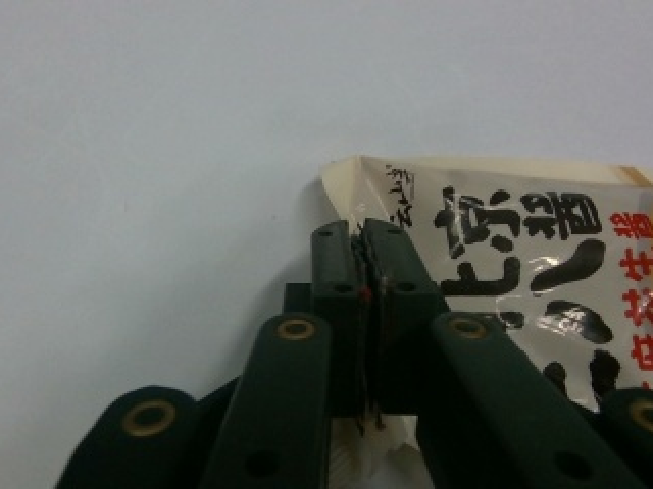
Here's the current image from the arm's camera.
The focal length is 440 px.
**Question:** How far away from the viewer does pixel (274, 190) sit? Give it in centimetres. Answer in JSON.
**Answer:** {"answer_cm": 13.1}

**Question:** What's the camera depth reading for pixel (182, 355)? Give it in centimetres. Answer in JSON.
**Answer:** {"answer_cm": 10.7}

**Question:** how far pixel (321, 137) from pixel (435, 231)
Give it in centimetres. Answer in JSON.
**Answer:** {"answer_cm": 6.0}

